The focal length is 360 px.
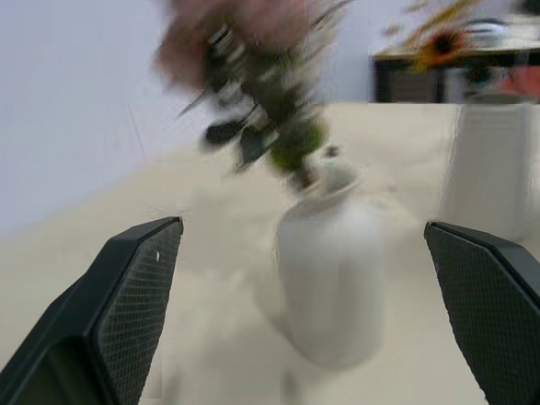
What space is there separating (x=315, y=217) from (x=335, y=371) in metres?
0.110

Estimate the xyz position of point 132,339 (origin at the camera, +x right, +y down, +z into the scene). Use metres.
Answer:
(-0.026, 0.026, 0.069)

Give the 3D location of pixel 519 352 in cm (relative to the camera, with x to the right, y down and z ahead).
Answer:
(4.5, 2.7, 6.3)

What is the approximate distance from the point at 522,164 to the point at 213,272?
29.2 centimetres

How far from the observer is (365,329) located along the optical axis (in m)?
0.234

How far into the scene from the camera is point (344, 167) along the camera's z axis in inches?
8.72

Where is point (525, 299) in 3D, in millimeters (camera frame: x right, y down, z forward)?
(46, 17, 63)

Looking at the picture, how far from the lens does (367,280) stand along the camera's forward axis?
0.222 m

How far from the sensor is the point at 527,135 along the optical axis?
0.958 feet

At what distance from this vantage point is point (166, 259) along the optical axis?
0.091 meters

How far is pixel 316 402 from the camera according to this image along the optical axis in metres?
0.224

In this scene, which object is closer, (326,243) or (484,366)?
(484,366)

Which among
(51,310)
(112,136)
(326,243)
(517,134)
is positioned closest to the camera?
(51,310)

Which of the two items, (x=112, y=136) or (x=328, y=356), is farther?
(x=112, y=136)

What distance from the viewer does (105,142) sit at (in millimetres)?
659

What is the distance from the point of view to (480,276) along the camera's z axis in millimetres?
75

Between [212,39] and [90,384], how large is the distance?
0.510 ft

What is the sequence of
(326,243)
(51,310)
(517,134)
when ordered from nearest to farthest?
(51,310)
(326,243)
(517,134)

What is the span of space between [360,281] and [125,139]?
23.31 inches

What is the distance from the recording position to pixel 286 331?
0.276 m

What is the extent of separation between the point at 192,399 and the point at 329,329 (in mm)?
102

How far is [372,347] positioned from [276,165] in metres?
0.142

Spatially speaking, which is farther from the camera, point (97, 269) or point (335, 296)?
point (335, 296)
